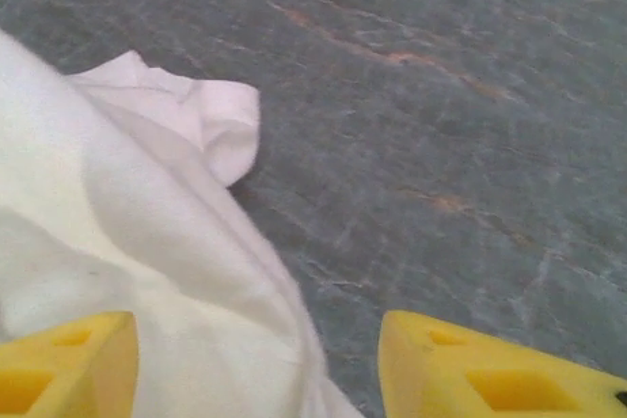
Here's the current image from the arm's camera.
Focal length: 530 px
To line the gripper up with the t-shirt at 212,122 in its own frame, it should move 2.3 cm left and 3.7 cm down.
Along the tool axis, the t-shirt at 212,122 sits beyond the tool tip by 17.2 cm.
